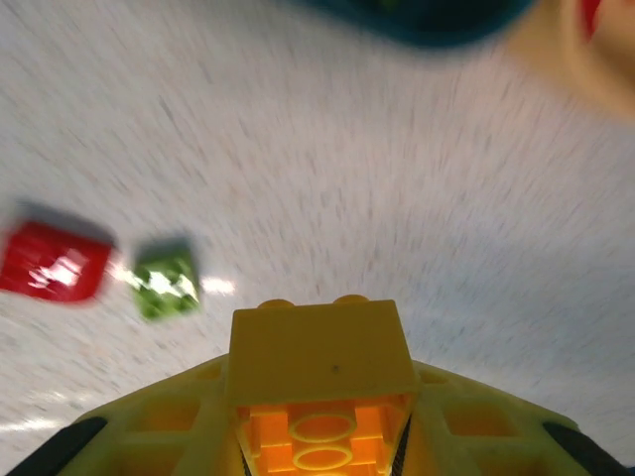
(1) Estimate the camera's range to the surface at 455,381.
Options: 0.076 meters | 0.040 meters | 0.144 meters
Solution: 0.076 meters
(2) Looking at this photo, what's the depth of the surface at 192,96?
Options: 0.117 meters | 0.191 meters
Solution: 0.191 meters
(3) please estimate depth for the surface at 123,231
Options: 0.207 meters | 0.101 meters | 0.070 meters | 0.144 meters
Solution: 0.207 meters
(4) distance from camera to the surface at 359,256?
Options: 0.352 meters | 0.250 meters | 0.496 meters | 0.699 meters
Solution: 0.250 meters
(5) What is the Euclidean distance between the surface at 455,381 and the surface at 117,244?
Options: 0.192 meters | 0.383 meters
Solution: 0.192 meters
